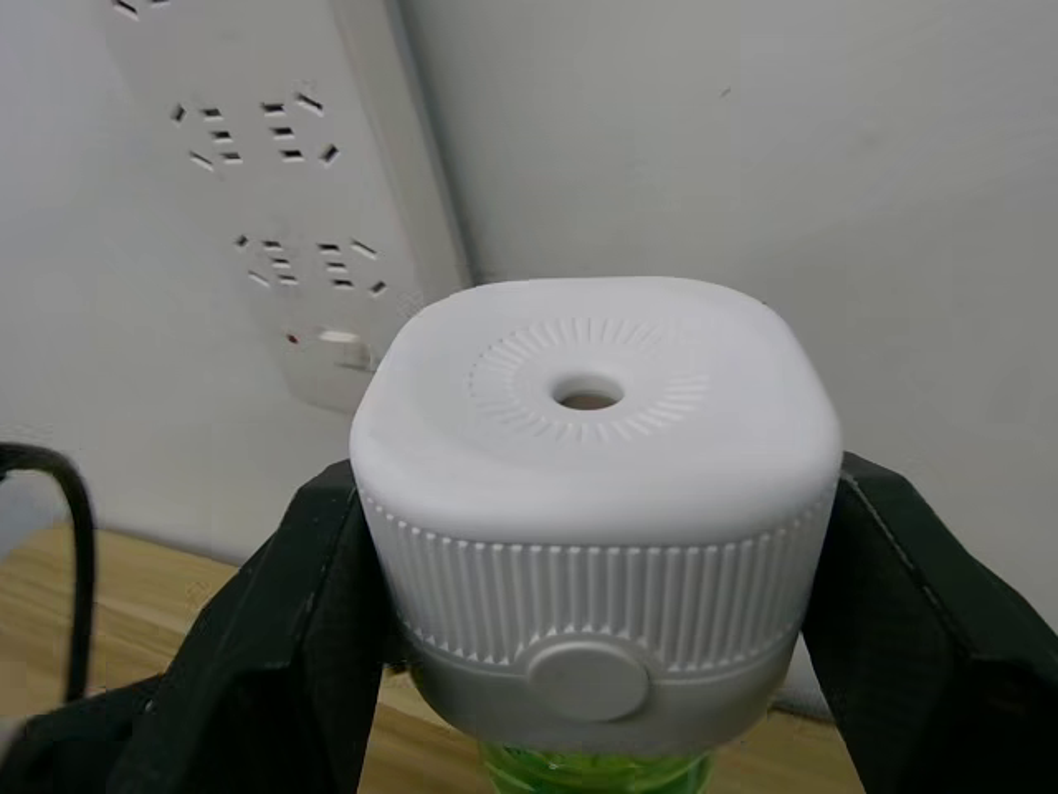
Q: Would you mind estimating how wide the mosquito repellent heater is?
(A) 2.0 inches
(B) 4.1 inches
A: (A) 2.0 inches
Q: What distance is the mosquito repellent heater from the camera at?
(A) 2.4 inches
(B) 1.3 inches
A: (A) 2.4 inches
